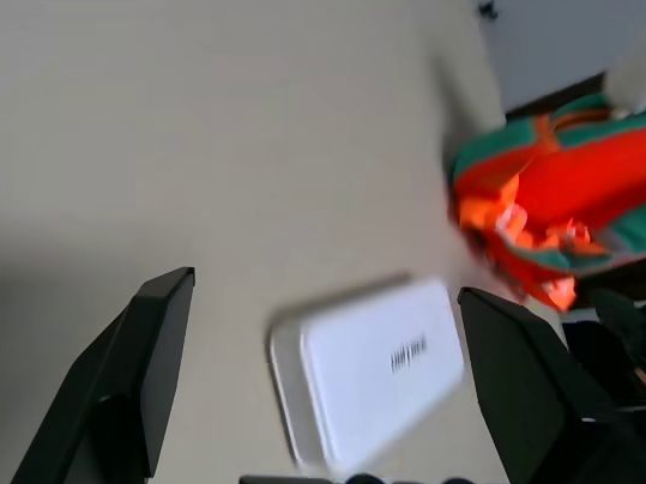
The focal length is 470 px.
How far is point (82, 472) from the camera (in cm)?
6.9
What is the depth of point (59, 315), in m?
0.178
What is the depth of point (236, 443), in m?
0.238
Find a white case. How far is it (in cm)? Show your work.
Pixel: (364, 365)
Edges: (348, 302), (392, 443)
Size in pixels = √((392 − 348)² + (443 − 302)²) = 148 px
Physical size ≈ 8.9 cm
Distance from the camera = focal length × physical size ÷ size in pixels = 470 × 8.9 ÷ 148 = 28.3 cm
